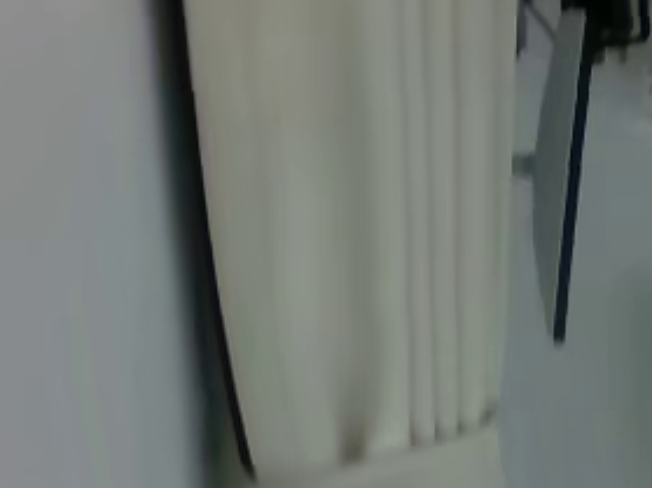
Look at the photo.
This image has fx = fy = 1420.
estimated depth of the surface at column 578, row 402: 300 cm
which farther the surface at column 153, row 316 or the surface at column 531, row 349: the surface at column 531, row 349
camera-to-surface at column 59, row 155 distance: 60 cm
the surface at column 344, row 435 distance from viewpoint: 77 cm
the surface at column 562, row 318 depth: 164 cm
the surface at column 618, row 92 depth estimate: 288 cm
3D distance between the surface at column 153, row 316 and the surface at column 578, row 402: 239 cm
